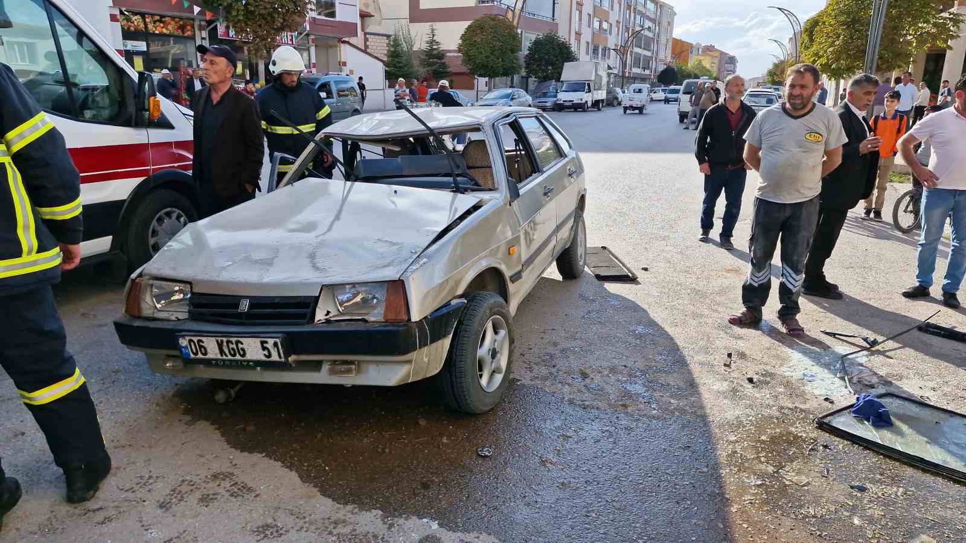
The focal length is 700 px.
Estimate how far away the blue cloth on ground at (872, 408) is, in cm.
358.2
